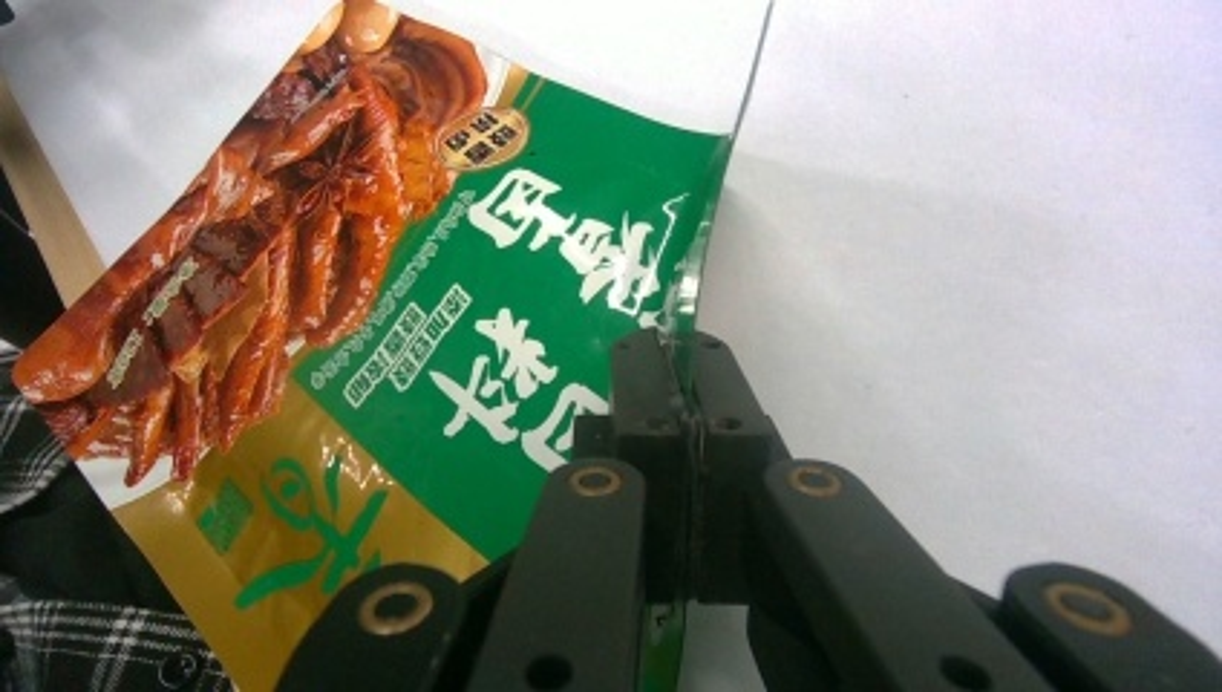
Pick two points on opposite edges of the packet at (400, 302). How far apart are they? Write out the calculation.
Actual span ≈ 16.2 cm
Edges: (159, 573), (587, 94)
Span in the image = √((587 − 159)² + (573 − 94)²) = 642 px
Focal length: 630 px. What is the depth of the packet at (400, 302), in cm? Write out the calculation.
Distance from the camera = focal length × actual span / span in the image = 630 × 16.2 / 642 = 15.9 cm
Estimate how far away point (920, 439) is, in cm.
12.1
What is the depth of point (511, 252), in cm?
15.0
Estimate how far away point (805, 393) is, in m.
0.130
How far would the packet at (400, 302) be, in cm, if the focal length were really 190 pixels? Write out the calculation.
Distance from the camera = focal length × actual span / span in the image = 190 × 16.2 / 642 = 4.8 cm
